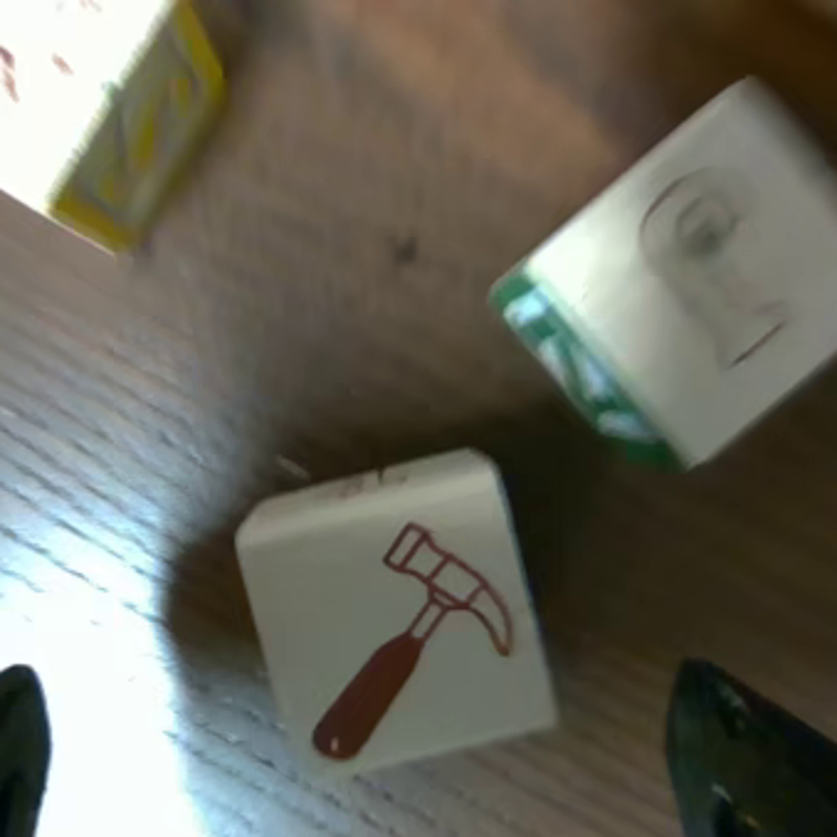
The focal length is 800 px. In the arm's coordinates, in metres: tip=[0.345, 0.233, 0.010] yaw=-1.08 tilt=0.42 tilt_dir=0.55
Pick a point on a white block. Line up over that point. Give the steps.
White block: pixel (381, 559)
Where the gripper would land: (341, 734)
Gap right in the picture ~ 0.005 m
Gap up in the picture ~ 0.022 m
Picture right, in the arm's axes = (cos(yaw), sin(yaw)) = (cos(-1.08), sin(-1.08)) = (0.471, -0.882)
Picture up, in the arm's axes = (-sin(yaw), cos(yaw)) = (0.882, 0.471)
Move = gap right * picture right + gap up * picture up = 0.005 * (0.471, -0.882) + 0.022 * (0.882, 0.471) = (0.022, 0.006) m
Target = tip + move = (0.345, 0.233) + (0.022, 0.006) = (0.367, 0.239) m
Distance to move = sqrt(0.022**2 + 0.006**2) = 0.023 m
Lined up already (within 0.02 m)? 0.023 >= 0.02, so no
